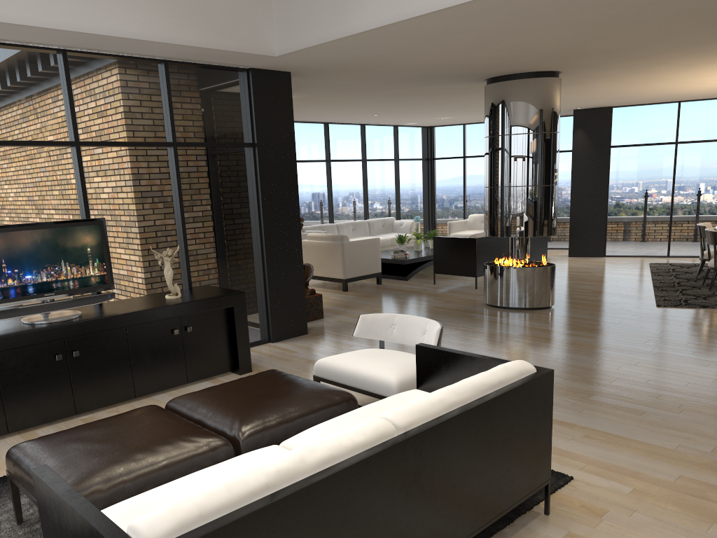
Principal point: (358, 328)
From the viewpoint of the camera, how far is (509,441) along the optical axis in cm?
268

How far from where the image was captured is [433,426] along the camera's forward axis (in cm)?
228

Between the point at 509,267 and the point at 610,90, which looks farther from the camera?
the point at 610,90

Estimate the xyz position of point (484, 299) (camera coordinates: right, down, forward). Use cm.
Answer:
(163, -37, 795)

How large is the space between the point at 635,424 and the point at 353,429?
8.75 ft

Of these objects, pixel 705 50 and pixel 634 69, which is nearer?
pixel 705 50

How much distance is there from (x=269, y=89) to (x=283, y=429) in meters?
4.10

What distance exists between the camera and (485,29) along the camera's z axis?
4812 millimetres

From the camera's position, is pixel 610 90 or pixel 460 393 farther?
pixel 610 90

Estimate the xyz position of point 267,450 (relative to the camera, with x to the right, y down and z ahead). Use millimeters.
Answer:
(-401, 537, 2709)

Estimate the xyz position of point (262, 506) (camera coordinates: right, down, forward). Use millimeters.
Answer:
(-274, 511, 1770)

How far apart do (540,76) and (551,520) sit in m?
5.57

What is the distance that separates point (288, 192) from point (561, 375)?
10.8 ft

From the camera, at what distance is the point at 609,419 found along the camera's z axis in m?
4.16

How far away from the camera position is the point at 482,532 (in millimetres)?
2899

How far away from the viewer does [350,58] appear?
5703 mm

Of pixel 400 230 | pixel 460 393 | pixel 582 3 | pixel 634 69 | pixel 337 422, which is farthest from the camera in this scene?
pixel 400 230

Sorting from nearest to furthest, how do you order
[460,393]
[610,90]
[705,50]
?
[460,393] < [705,50] < [610,90]

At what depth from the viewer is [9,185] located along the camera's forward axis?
4729 mm

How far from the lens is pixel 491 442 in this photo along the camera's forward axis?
8.46 ft

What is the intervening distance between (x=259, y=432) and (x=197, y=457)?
359 millimetres

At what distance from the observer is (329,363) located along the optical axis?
4269 millimetres

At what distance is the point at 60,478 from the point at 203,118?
178 inches
